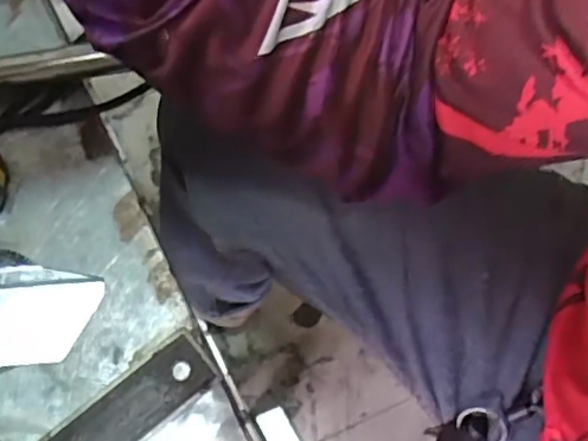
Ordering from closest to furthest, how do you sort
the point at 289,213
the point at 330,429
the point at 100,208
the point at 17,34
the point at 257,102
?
the point at 257,102, the point at 289,213, the point at 100,208, the point at 17,34, the point at 330,429

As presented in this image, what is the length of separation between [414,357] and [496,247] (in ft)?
0.322

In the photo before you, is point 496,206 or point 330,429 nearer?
point 496,206

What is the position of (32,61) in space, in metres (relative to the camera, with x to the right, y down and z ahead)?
(-0.193, -0.117, 0.492)

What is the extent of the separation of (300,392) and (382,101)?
0.705m

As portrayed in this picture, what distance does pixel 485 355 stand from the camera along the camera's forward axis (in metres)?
0.454

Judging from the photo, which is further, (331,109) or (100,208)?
(100,208)

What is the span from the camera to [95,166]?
1.635ft

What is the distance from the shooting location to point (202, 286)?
783mm

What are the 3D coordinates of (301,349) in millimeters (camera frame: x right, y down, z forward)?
(10, 188, 995)

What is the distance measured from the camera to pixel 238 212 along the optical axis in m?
0.451

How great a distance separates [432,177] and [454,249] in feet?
0.275

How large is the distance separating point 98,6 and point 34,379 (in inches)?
10.91

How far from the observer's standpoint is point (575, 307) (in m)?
0.416

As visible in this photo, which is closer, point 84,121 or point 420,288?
point 420,288

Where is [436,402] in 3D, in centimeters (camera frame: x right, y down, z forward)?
(10.0, 12.9, 49.1)

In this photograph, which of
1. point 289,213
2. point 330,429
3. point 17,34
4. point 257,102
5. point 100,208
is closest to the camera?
point 257,102

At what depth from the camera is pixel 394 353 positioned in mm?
483

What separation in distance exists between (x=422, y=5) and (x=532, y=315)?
0.719ft

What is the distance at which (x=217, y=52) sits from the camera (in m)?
0.293

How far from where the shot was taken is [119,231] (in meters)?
0.481

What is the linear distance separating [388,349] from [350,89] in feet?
0.727

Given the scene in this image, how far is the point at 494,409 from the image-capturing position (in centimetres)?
46.2
